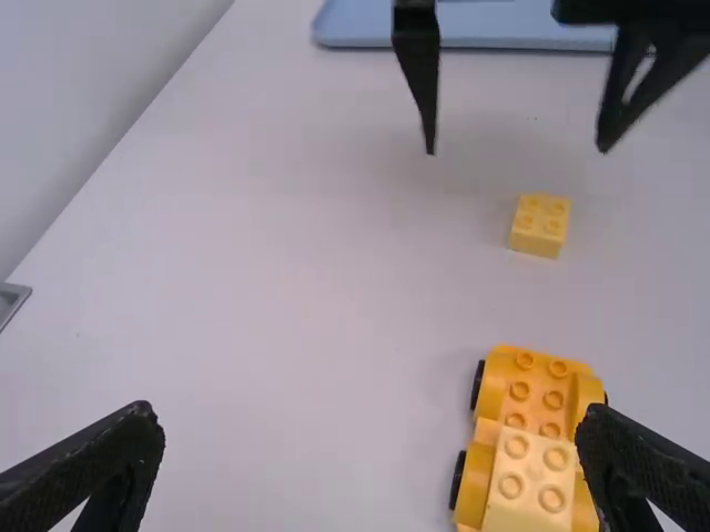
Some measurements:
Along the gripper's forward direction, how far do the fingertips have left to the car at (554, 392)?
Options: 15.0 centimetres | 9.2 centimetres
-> 9.2 centimetres
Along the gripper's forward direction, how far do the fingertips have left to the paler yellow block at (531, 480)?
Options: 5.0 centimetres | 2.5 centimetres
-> 5.0 centimetres
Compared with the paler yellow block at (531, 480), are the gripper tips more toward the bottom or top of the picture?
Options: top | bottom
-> top
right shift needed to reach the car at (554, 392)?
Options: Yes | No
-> Yes
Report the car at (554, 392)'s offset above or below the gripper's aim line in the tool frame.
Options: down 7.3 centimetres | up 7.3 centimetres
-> down 7.3 centimetres
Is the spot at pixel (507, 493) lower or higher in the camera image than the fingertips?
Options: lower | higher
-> lower
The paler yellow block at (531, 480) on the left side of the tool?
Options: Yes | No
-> No
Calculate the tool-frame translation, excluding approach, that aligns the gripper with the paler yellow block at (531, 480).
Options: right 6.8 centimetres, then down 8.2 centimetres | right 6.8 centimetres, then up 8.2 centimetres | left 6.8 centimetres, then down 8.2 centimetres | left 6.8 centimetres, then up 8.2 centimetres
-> right 6.8 centimetres, then down 8.2 centimetres
